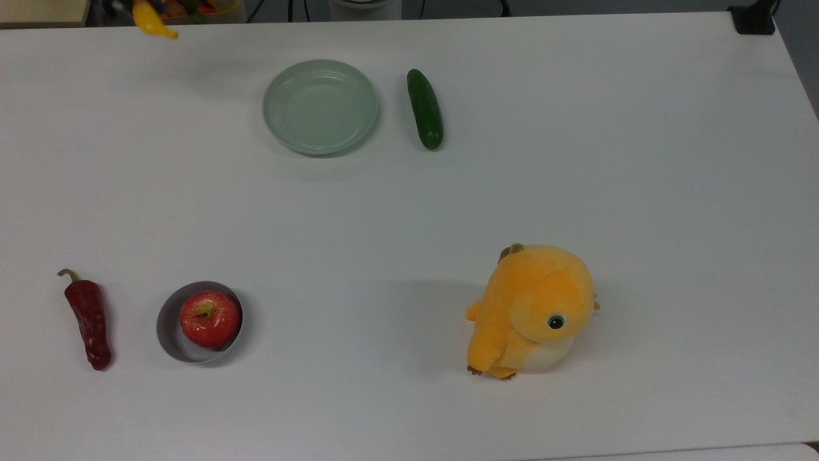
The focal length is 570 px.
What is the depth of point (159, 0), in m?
0.773
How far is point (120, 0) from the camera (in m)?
0.756
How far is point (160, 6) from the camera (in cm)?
77.8
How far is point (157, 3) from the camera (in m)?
0.771
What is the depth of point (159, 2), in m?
0.773
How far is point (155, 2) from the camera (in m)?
0.769
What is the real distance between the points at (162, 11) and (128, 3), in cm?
4.2
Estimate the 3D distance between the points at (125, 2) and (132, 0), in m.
0.015
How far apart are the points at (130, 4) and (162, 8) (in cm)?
4.0
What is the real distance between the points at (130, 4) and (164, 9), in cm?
4.2
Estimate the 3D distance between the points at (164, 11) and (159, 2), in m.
0.013
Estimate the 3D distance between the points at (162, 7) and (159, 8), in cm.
0.4
